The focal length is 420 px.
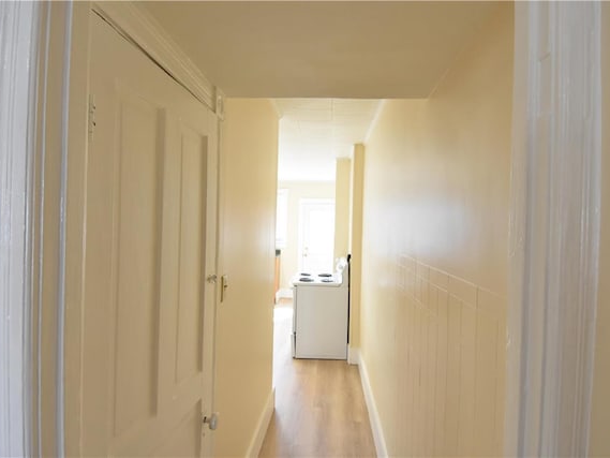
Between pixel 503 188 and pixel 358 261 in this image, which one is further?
pixel 358 261

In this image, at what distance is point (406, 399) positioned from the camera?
1.93 metres

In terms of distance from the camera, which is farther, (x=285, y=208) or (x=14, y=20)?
(x=285, y=208)

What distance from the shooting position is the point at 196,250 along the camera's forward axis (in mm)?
1381

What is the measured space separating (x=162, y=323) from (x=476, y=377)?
0.83m

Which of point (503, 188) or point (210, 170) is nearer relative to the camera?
point (503, 188)

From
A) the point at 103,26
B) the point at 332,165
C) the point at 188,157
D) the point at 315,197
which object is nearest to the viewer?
the point at 103,26

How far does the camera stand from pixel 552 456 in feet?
1.82

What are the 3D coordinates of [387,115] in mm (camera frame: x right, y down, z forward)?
(546, -751, 2750)

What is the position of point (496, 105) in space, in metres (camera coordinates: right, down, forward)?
(0.43, -0.28, 0.94)

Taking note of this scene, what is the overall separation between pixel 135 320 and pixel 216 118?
84 centimetres

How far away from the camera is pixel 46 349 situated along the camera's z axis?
0.58m

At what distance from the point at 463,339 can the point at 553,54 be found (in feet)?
2.72

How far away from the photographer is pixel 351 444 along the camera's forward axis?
9.23 feet

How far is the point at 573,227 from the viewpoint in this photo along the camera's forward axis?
53cm

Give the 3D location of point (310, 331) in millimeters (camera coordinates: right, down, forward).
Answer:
(61, 1141, 4625)

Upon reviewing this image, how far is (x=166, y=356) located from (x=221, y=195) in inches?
26.3

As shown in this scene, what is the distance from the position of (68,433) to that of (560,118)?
0.82m

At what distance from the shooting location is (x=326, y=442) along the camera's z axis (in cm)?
283

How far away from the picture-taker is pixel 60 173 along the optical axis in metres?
0.59

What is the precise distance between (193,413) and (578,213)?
4.25 feet

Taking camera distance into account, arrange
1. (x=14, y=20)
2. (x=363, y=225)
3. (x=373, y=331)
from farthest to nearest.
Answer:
(x=363, y=225) > (x=373, y=331) > (x=14, y=20)

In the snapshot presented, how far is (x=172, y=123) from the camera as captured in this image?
113 centimetres
